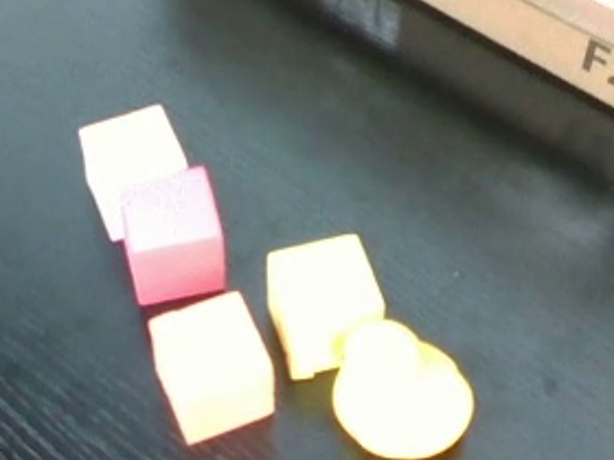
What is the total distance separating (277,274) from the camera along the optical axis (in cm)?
50.2

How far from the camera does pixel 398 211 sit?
0.563 metres

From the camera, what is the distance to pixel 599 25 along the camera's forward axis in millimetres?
575

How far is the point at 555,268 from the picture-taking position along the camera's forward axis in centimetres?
54.9

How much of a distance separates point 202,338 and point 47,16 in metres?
0.215

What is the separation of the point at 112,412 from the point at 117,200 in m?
0.086

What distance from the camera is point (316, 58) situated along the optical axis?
61.4 centimetres

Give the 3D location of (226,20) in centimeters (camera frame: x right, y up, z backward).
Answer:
(-3.8, 9.9, -62.6)

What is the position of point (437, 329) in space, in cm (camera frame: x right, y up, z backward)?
(5.1, -3.9, -53.0)

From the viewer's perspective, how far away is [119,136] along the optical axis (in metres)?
0.536

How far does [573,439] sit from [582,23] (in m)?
0.184

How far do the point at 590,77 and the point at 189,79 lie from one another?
7.03 inches

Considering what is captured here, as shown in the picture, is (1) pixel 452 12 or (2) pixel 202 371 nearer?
(2) pixel 202 371

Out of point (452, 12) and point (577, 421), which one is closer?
point (577, 421)

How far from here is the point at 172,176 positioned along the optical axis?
519 millimetres

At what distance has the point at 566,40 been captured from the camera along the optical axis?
594 millimetres

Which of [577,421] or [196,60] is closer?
[577,421]

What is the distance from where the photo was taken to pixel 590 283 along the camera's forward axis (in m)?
0.545

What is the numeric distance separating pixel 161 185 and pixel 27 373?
0.090m

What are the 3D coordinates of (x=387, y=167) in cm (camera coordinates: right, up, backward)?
(3.5, 2.7, -57.7)

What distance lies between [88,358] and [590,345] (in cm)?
19.5
